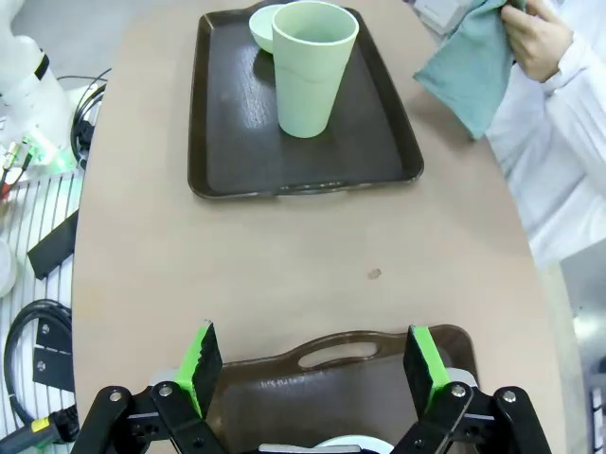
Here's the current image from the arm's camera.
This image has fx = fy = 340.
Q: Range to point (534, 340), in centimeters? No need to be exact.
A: It's roughly 36 cm from the lens.
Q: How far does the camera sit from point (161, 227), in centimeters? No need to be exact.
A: I'd say 38 cm.
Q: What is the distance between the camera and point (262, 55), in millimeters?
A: 491 mm.
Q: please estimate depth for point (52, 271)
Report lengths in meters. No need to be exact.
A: Roughly 0.49 m.
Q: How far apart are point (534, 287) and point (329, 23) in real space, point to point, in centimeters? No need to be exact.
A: Approximately 42 cm.
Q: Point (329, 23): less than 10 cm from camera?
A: No
